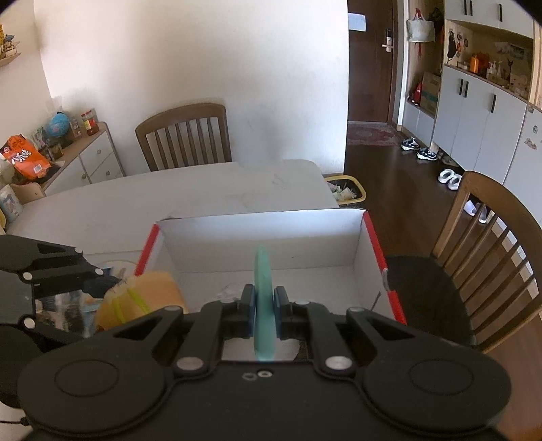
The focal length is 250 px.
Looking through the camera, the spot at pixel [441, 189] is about 168.7 cm away.
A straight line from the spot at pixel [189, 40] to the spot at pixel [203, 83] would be 23.0 cm long.
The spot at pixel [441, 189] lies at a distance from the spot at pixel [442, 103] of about 79.2 cm.
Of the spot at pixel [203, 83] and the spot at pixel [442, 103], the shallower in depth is the spot at pixel [203, 83].
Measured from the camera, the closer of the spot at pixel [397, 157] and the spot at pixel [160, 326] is the spot at pixel [160, 326].
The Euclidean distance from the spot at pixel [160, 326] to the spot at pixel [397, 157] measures 248.2 cm.
